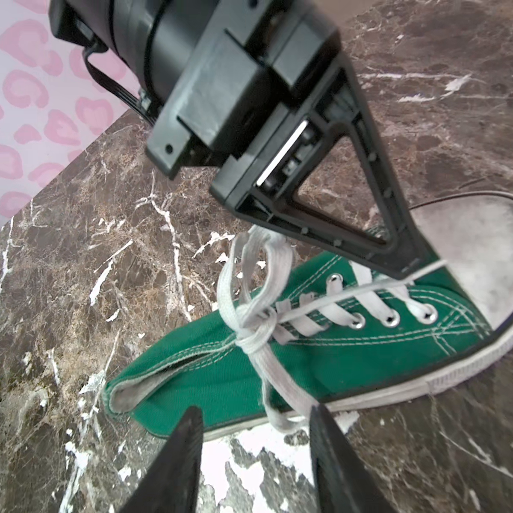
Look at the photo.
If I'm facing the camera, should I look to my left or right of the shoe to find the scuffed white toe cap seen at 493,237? left
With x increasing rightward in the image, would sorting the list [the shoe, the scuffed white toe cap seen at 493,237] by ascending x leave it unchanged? yes
